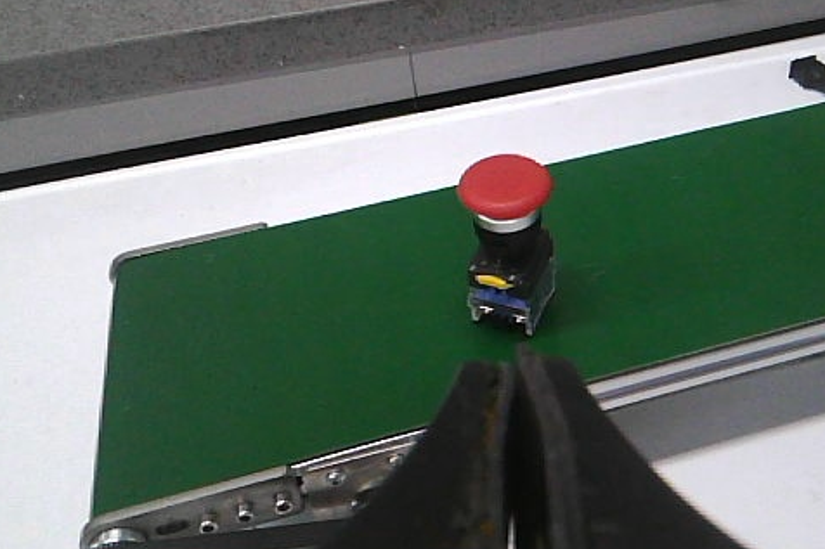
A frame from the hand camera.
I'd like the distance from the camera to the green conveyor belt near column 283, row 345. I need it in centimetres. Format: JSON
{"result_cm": 38.5}

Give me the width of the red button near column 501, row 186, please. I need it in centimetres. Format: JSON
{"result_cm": 3.7}

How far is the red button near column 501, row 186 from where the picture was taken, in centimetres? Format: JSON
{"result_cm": 33.5}

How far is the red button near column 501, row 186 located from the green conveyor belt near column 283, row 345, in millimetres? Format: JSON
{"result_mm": 131}

